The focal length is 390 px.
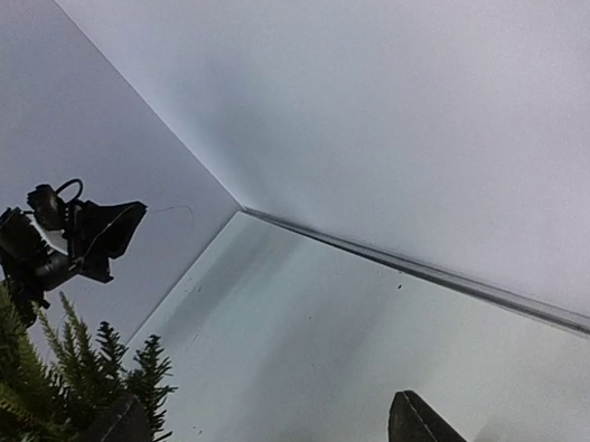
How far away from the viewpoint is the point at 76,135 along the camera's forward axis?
0.647 m

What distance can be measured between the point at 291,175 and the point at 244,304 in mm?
246

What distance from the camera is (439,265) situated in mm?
496

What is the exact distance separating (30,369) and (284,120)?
37.4cm

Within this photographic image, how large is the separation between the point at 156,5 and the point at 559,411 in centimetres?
63.3

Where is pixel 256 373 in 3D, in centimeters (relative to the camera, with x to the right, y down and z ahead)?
(-5.5, 22.7, 54.1)

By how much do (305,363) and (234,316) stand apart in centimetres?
18.8

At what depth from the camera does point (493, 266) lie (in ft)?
1.333

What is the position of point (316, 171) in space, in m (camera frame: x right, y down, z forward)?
(0.029, -0.066, 0.516)

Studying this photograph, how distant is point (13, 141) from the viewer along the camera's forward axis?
1.874 ft

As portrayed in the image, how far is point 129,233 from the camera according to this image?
0.428m

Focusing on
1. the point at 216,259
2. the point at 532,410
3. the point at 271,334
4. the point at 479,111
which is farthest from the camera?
the point at 216,259

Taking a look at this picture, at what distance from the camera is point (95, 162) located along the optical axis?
0.682 metres

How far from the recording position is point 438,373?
39.7 centimetres

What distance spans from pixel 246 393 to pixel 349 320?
18.5 centimetres

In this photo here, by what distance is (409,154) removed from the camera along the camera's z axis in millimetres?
357

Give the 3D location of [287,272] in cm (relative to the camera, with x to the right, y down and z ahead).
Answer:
(-1.3, 8.8, 65.6)

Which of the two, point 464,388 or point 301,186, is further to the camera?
point 301,186

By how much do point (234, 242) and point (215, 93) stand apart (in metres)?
0.373

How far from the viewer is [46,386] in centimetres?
21.6

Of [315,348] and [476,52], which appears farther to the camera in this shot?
[315,348]

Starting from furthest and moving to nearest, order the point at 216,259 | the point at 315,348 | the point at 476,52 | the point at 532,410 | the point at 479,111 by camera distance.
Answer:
the point at 216,259, the point at 315,348, the point at 532,410, the point at 479,111, the point at 476,52
